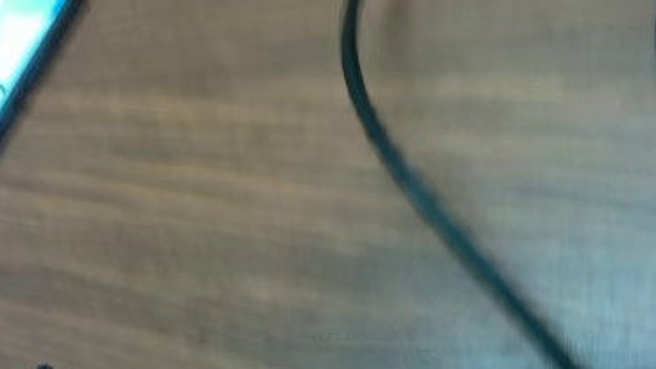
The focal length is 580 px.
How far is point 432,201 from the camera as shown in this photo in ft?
0.53

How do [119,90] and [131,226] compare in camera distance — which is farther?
[119,90]

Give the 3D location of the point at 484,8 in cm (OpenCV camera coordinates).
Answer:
(4.9, -5.5, 17.9)

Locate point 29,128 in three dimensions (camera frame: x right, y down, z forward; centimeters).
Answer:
(-12.2, -2.3, 25.0)

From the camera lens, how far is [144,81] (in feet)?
0.76

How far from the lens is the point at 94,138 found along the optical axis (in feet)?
0.76

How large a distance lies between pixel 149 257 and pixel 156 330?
25 millimetres

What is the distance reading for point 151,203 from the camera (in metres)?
0.21

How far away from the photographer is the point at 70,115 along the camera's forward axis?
0.24 meters

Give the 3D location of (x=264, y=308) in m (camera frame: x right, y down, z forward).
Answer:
(-0.018, 0.036, 0.171)

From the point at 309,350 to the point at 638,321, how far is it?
8.5 cm

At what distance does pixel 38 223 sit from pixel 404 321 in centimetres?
14.9

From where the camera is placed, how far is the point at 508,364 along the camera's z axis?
0.14 m

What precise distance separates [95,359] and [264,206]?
7.2 centimetres

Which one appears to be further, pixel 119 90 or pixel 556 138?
pixel 119 90

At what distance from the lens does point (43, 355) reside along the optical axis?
20.0 centimetres

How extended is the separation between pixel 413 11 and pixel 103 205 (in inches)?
5.05

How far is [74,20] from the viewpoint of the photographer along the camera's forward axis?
267 mm

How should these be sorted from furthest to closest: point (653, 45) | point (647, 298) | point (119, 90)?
point (119, 90) > point (653, 45) > point (647, 298)

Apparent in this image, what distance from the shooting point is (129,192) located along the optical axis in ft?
0.69

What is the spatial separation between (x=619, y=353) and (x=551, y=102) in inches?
2.72

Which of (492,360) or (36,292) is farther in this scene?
(36,292)

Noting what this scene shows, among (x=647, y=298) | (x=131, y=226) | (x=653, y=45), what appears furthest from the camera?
(x=131, y=226)
